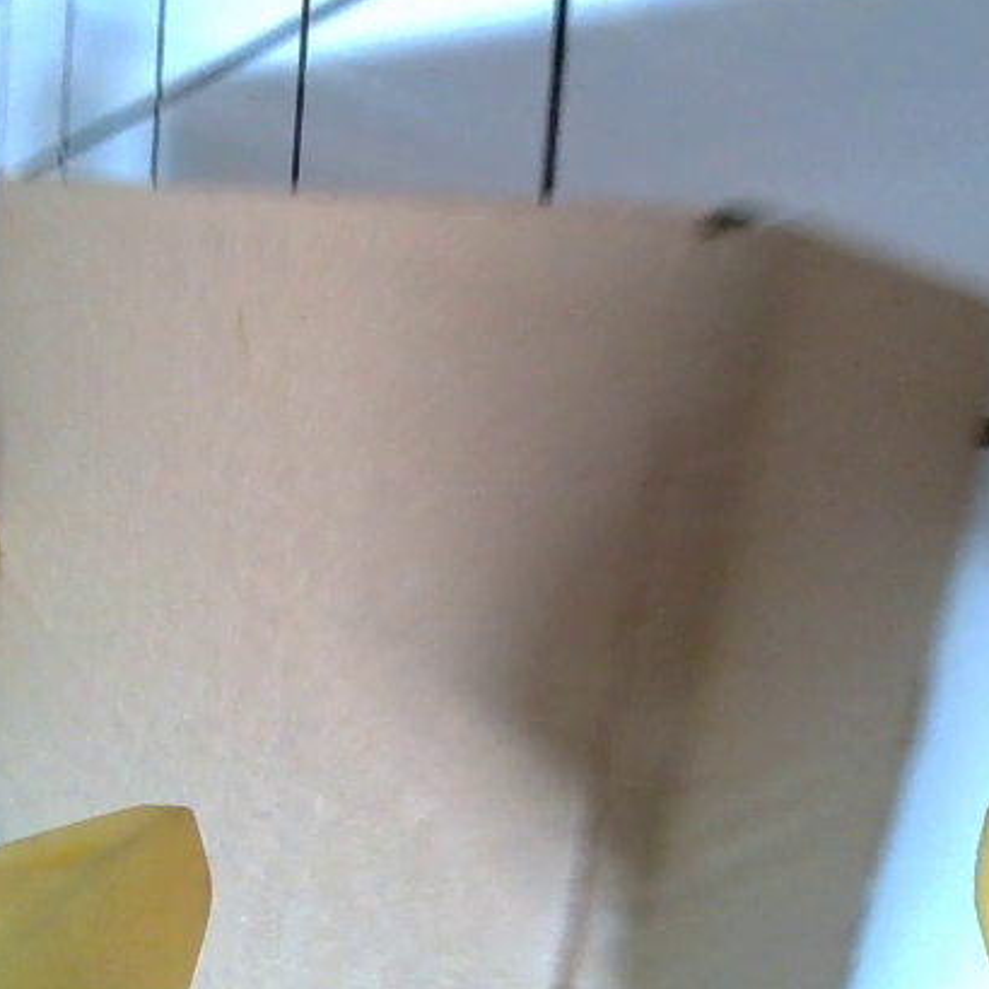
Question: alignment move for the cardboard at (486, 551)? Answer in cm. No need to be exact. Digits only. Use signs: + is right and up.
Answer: [-1, 2]

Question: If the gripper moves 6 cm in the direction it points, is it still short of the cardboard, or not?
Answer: no

